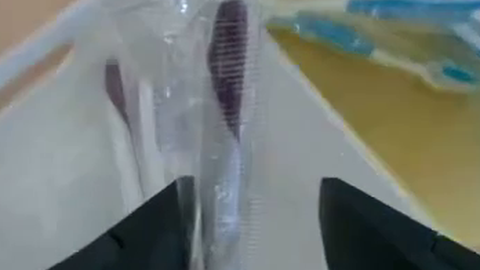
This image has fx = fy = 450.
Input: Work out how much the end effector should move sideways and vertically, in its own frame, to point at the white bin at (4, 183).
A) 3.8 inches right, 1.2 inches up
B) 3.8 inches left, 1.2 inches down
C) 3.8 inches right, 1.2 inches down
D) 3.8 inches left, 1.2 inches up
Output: B
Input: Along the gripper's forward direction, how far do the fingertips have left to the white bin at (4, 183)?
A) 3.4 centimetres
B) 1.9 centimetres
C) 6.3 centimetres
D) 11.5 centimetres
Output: C
